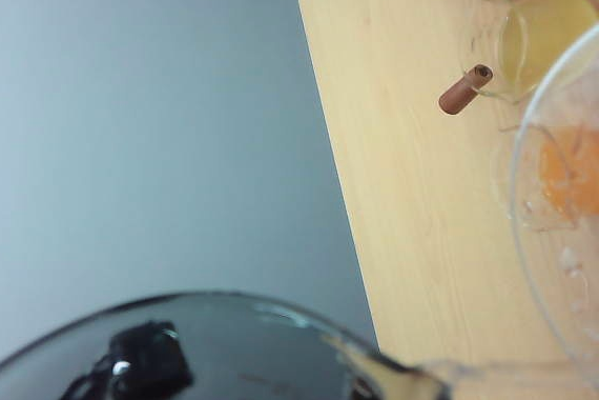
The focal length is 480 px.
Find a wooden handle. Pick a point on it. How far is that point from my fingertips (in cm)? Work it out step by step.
Where the fingertips would meet: pixel (224, 378), depth ≈ 9.5 cm
Wooden handle: pixel (462, 93), depth ≈ 34.0 cm
Ahead = object depth - fingertip depth = 34.0 - 9.5 = 24.5 cm
Right of the fingertips ≈ 14.5 cm
Down from the fingertips ≈ -10.4 cm
Straight-line distance = √(ahead² + right² + down²) = √(24.5² + 14.5² + (-10.4)²) = 30.3 cm
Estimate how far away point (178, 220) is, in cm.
163.8
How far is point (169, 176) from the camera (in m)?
1.678
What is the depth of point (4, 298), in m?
1.412
